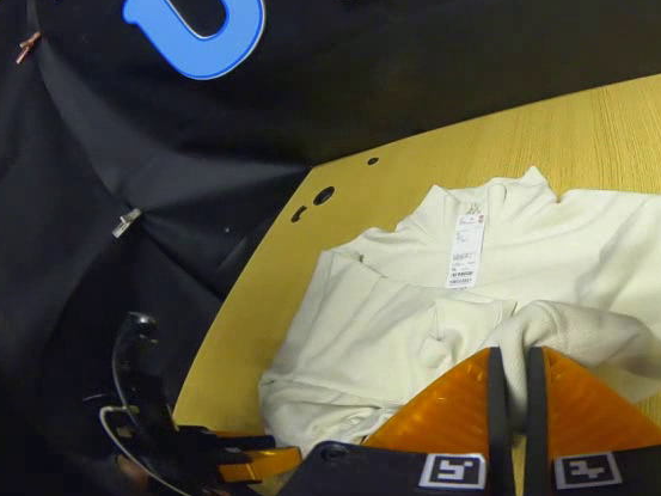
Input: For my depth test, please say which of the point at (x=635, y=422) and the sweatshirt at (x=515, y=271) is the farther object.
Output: The sweatshirt at (x=515, y=271)
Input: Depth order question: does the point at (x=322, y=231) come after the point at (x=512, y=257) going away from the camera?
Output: Yes
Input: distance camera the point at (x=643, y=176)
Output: 0.299 m
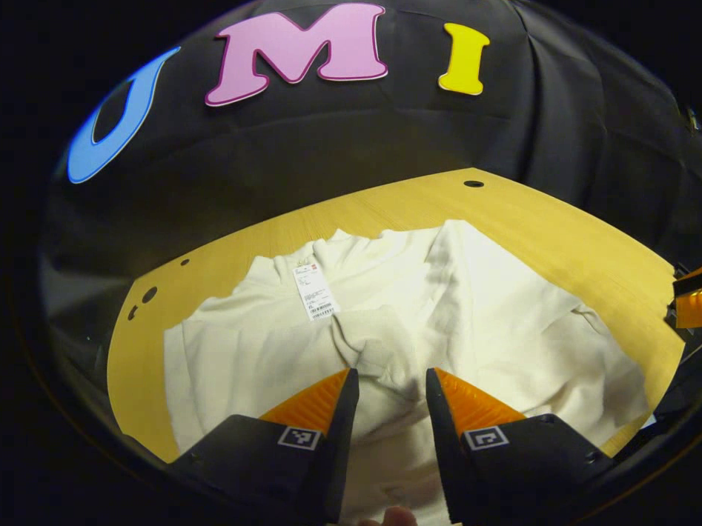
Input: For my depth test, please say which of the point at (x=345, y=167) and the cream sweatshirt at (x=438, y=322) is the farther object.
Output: The point at (x=345, y=167)
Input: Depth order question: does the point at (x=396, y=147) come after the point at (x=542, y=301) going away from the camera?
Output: Yes
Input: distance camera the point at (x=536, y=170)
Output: 0.462 m
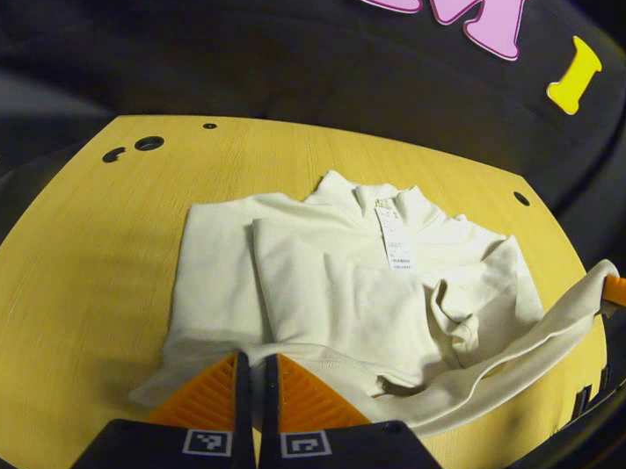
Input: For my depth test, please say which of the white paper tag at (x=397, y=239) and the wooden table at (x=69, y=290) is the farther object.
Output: The white paper tag
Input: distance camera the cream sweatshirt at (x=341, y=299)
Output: 0.247 m
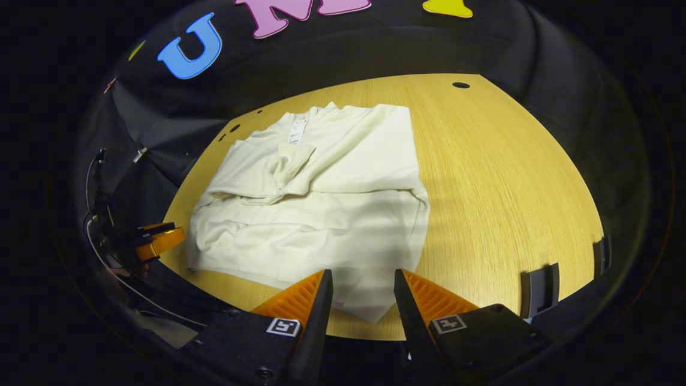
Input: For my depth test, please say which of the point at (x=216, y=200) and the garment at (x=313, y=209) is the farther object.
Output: The point at (x=216, y=200)
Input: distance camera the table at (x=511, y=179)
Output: 0.206 m
